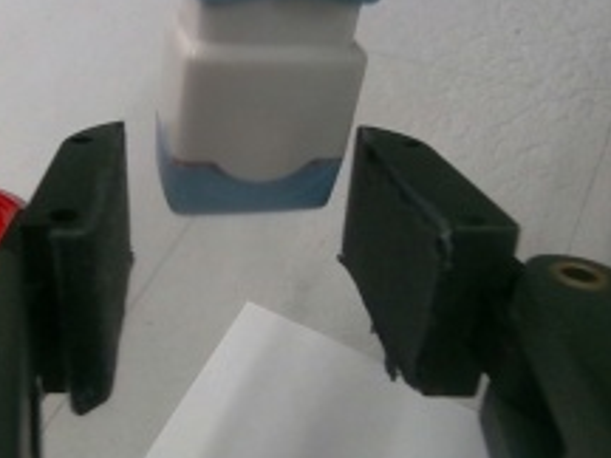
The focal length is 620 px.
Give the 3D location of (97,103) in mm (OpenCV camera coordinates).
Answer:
(-73, -44, 207)

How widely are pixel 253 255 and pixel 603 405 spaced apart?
11.4 centimetres

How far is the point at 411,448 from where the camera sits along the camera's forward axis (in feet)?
0.449

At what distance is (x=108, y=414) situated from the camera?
0.142 meters

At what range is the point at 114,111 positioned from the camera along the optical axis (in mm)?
204

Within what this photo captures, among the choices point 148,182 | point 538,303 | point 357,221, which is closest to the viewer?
point 538,303

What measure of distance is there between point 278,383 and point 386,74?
0.110m

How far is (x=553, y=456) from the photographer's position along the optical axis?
7.2 centimetres

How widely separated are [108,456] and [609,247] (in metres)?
0.131

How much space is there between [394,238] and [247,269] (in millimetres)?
75

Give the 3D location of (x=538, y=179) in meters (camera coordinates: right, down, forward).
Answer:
(0.061, -0.013, 0.178)

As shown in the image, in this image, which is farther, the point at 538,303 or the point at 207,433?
the point at 207,433

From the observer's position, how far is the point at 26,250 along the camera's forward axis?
3.07 inches

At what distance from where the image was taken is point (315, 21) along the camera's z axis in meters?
0.094

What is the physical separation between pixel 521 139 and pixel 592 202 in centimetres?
2.6

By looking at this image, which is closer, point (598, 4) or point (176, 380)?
point (176, 380)

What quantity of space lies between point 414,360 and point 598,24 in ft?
0.553

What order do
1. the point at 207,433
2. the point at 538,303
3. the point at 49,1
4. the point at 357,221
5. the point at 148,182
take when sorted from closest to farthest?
the point at 538,303 < the point at 357,221 < the point at 207,433 < the point at 148,182 < the point at 49,1

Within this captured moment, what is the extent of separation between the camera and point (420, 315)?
88mm

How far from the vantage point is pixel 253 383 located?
146mm

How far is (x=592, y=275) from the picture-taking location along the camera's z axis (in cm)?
8.4

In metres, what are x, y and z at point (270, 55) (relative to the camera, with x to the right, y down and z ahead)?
(-0.006, -0.027, 0.094)

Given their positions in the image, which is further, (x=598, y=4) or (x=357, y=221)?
(x=598, y=4)
